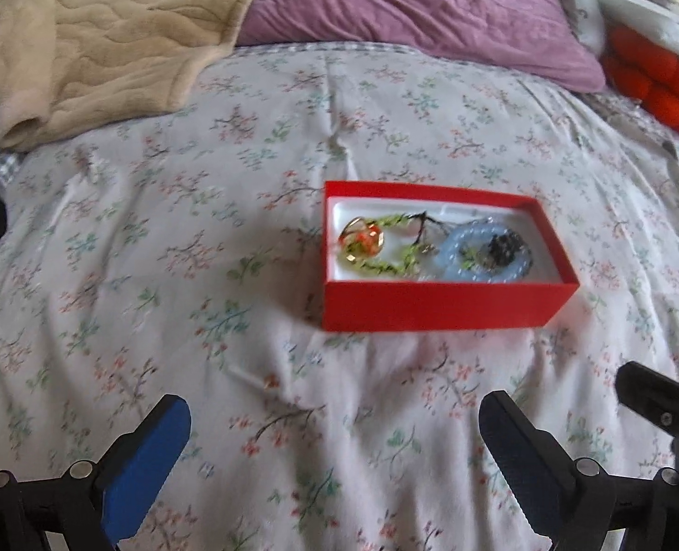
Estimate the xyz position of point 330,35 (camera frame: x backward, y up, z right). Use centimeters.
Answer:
(-51.5, 44.3, -1.5)

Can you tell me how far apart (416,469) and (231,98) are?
0.439 m

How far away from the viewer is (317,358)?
0.708 feet

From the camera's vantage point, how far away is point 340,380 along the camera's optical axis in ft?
0.686

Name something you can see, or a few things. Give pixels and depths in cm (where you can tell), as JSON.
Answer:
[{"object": "orange cushion", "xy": [646, 83]}, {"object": "black clip", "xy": [503, 248], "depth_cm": 22.8}, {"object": "pale blue bead bracelet", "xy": [456, 257]}, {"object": "orange stone", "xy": [364, 244], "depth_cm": 22.4}, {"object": "green bead bracelet", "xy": [383, 267]}, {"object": "beige quilted blanket", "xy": [82, 49]}]

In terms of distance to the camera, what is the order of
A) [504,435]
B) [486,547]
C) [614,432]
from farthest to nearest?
[614,432], [486,547], [504,435]

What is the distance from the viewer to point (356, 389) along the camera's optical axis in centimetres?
20.7

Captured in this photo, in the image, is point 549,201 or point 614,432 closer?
point 614,432

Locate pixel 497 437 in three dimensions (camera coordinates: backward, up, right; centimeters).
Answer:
(-8.4, -4.7, 4.6)

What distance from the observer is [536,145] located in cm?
37.6

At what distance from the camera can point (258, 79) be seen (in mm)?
397

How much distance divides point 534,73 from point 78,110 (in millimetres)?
850

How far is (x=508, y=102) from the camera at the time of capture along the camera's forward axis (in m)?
0.401

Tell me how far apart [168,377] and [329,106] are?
33.6 centimetres

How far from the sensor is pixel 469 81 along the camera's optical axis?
41.8 centimetres

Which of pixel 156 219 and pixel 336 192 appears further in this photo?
pixel 156 219

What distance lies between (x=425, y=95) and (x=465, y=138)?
7.9 centimetres

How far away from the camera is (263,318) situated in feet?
0.736
